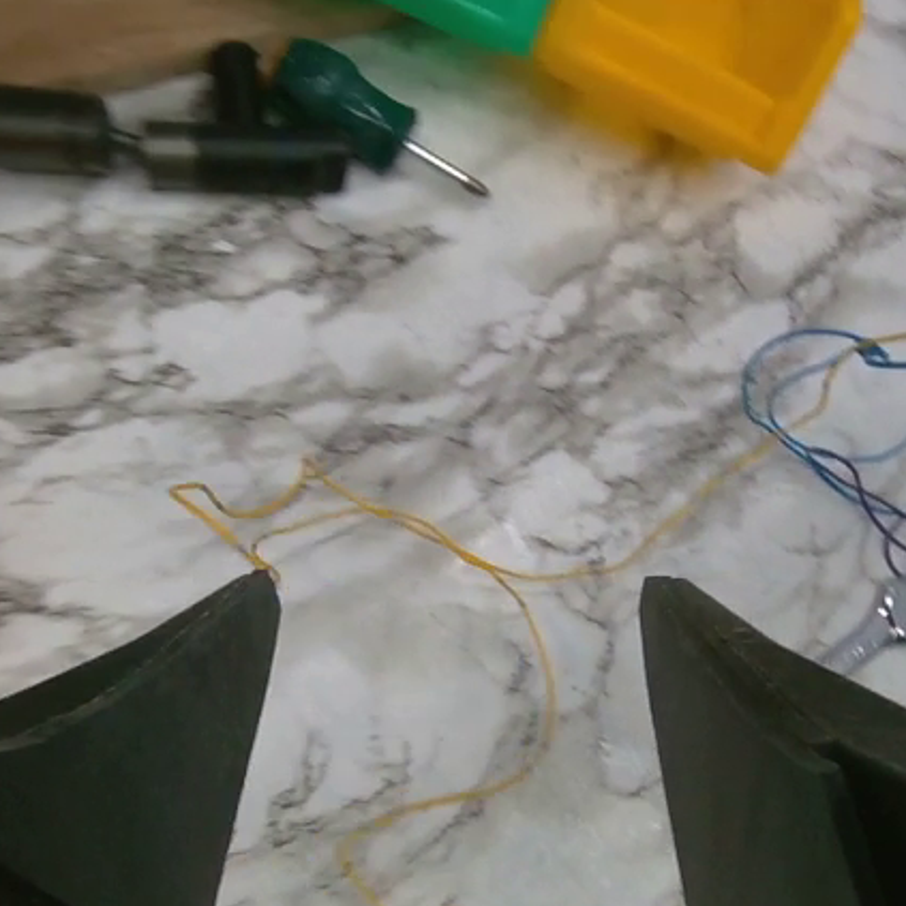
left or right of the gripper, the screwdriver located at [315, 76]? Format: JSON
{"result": "left"}
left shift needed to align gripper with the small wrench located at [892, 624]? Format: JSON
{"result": false}
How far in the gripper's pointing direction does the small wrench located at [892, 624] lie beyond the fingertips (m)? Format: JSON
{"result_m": 0.102}
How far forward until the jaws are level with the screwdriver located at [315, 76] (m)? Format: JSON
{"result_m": 0.248}
